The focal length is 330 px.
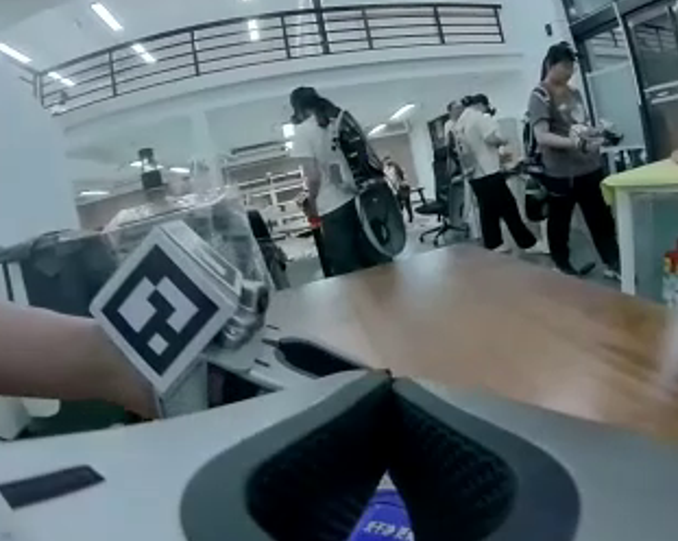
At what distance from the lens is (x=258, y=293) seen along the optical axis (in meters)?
0.24

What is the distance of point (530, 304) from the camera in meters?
0.48

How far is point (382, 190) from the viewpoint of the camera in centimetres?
179.5

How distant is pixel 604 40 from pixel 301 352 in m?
5.20

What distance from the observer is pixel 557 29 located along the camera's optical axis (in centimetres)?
307.3

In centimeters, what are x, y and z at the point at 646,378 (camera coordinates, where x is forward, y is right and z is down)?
(25.2, 30.9, 12.8)

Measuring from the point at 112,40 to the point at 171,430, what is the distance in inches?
284.83

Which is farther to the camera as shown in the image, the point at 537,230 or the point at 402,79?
the point at 402,79

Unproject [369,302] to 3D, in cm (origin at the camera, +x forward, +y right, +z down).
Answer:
(66.1, 6.0, 6.4)

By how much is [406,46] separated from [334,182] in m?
3.39

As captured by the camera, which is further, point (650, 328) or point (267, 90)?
point (267, 90)

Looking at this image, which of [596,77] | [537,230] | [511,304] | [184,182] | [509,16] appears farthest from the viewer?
[509,16]

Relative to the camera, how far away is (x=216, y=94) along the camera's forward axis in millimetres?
3826

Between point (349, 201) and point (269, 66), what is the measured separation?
121.98 inches

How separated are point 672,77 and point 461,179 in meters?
3.00

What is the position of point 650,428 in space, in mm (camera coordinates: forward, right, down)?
(205, 263, 155)

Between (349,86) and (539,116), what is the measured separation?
2.94 metres

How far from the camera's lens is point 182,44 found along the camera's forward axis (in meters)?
3.83

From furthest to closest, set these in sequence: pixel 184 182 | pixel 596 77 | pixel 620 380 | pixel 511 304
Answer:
pixel 596 77 → pixel 184 182 → pixel 511 304 → pixel 620 380

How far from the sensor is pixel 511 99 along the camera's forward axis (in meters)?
4.46

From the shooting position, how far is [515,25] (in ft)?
12.20

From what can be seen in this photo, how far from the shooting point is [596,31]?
276.3cm
